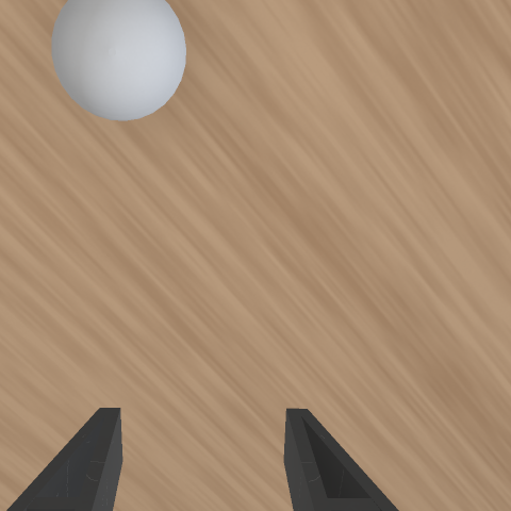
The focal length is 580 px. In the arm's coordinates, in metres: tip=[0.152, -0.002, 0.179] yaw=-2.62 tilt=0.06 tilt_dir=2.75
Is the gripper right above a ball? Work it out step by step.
Ball: pixel (118, 55)
Going straight down, the gripper lands at: (192, 241)
Gap right in the image ≈ -0.020 m
Gap up in the image ≈ 0.066 m
Image right, in the arm's axes = (cos(yaw), sin(yaw)) = (cos(-2.62), sin(-2.62)) = (-0.867, -0.498)
Image up, in the arm's axes = (-sin(yaw), cos(yaw)) = (0.498, -0.867)
Move = gap right × image right + gap up × image up = -0.020 × (-0.867, -0.498) + 0.066 × (0.498, -0.867) = (0.050, -0.047) m
Target = tip + move = (0.152, -0.002) + (0.050, -0.047) = (0.202, -0.049) m
Distance to move = √(0.050² + (-0.047)²) = 0.069 m
Lined up (within 0.02 m)? 0.069 ≥ 0.02, so no
